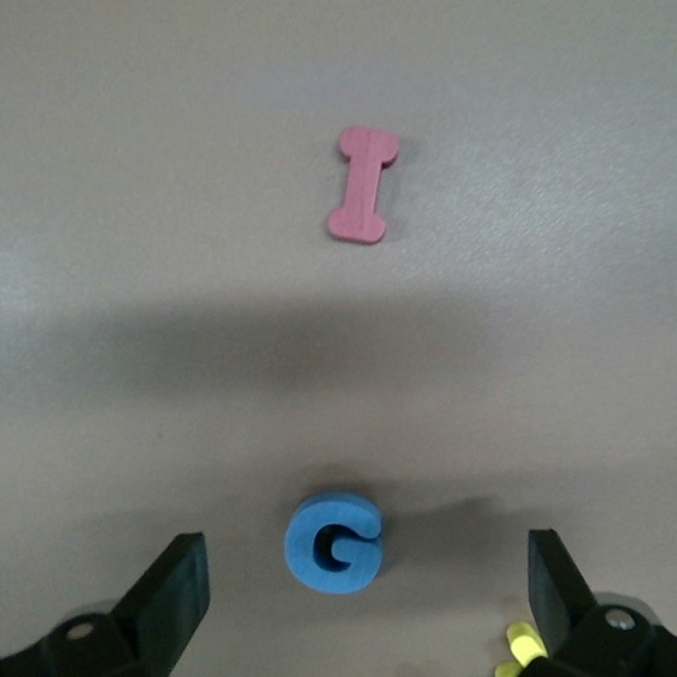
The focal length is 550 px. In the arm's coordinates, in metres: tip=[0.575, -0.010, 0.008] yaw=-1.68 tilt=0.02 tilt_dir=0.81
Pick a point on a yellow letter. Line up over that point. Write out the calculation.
Yellow letter: pixel (519, 646)
Spot straight below the gripper: (370, 533)
Gap right in the image ≈ 0.047 m
Gap up in the image ≈ -0.040 m
Image right, in the arm's axes = (cos(yaw), sin(yaw)) = (cos(-1.68), sin(-1.68)) = (-0.109, -0.994)
Image up, in the arm's axes = (-sin(yaw), cos(yaw)) = (0.994, -0.109)
Move = gap right * image right + gap up * image up = 0.047 * (-0.109, -0.994) + (-0.040) * (0.994, -0.109) = (-0.045, -0.042) m
Goal = tip + move = (0.575, -0.010) + (-0.045, -0.042) = (0.530, -0.052) m
Length of the move = sqrt((-0.045)^2 + (-0.042)^2) = 0.062 m
Already lined up (within 0.02 m)? 0.062 >= 0.02, so no
